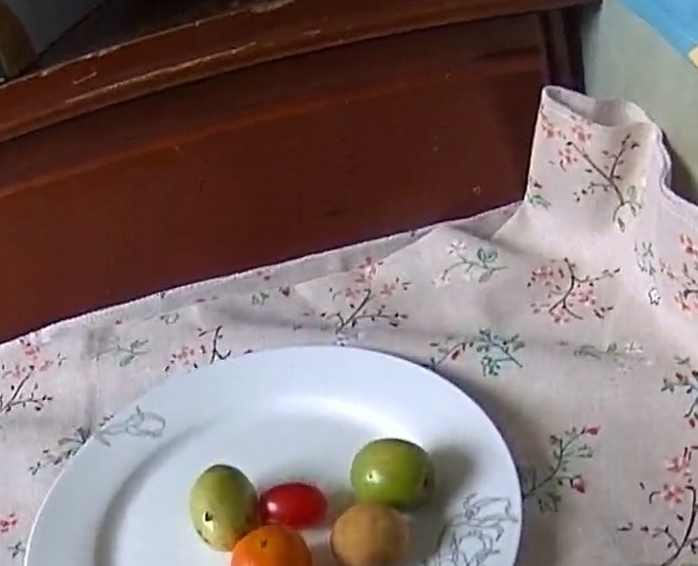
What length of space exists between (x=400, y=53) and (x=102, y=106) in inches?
6.25

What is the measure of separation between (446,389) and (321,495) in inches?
3.09

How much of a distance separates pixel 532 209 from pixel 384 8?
14.9 cm

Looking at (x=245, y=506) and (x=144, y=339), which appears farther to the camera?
(x=144, y=339)

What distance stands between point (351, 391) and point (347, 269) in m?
0.119

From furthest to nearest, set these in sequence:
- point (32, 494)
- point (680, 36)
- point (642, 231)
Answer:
point (642, 231) → point (32, 494) → point (680, 36)

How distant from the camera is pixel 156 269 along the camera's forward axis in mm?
446

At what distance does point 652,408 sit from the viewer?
1.070ft

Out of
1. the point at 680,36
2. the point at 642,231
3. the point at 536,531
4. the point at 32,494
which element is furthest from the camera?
the point at 642,231

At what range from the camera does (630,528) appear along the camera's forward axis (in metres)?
0.277

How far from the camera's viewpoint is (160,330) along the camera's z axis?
0.428 m

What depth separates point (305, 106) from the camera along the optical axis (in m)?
0.409

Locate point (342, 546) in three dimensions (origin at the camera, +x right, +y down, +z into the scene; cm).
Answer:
(-0.1, 9.4, 26.6)

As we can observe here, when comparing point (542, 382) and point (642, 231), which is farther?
point (642, 231)

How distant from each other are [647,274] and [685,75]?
0.362ft

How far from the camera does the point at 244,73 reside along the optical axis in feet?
1.285

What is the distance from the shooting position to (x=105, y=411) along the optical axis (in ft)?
1.272

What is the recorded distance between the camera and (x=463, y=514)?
0.284m

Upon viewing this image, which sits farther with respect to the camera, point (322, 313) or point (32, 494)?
point (322, 313)

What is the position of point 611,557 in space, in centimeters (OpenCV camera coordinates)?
(10.4, 9.6, 26.5)

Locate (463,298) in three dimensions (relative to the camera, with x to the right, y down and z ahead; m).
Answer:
(0.062, 0.007, 0.411)

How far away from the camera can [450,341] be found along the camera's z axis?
1.225ft

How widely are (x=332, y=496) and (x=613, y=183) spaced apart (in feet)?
0.718
